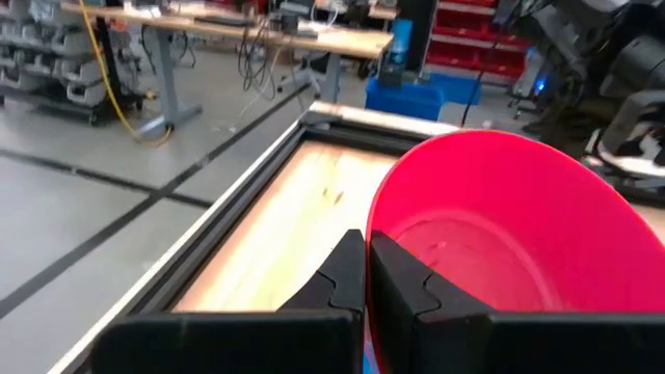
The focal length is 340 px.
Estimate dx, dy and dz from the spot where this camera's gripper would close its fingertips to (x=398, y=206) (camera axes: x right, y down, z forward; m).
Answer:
(0.016, -0.012, 0.031)

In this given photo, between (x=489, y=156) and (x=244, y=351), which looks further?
(x=489, y=156)

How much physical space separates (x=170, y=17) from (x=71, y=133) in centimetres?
112.1

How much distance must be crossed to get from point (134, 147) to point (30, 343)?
1.393m

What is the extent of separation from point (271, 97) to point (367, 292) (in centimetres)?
331.6

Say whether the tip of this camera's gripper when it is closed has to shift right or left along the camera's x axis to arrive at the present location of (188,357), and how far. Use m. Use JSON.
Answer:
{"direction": "left", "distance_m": 0.025}

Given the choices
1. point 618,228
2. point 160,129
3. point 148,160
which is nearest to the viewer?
point 618,228

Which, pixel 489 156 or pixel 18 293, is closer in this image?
pixel 489 156

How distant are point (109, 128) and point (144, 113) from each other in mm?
299

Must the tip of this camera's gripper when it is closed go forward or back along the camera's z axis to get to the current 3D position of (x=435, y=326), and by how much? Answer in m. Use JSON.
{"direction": "back", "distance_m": 0.058}

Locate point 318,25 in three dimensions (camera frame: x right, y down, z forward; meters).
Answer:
(-0.104, -1.014, 2.064)

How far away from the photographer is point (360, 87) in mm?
3323

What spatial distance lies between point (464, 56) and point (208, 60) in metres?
2.978

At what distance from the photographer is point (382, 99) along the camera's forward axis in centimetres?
195.4

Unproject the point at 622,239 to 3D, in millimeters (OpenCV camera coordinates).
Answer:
(112, 19, 130)

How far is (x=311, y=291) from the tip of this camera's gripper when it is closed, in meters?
0.046

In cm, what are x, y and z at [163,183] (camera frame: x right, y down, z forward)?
(-95.9, -3.7, 186.9)

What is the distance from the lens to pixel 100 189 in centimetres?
176.2

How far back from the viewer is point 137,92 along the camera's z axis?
2580mm

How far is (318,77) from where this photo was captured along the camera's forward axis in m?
3.158

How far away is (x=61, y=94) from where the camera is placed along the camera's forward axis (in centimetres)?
238.1

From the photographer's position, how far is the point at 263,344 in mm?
34

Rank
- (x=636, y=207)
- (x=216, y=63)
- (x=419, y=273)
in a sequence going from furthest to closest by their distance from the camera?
(x=216, y=63) → (x=636, y=207) → (x=419, y=273)

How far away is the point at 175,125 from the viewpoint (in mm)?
2507

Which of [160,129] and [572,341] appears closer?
[572,341]

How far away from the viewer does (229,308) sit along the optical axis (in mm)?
252

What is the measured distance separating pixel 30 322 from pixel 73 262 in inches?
10.77
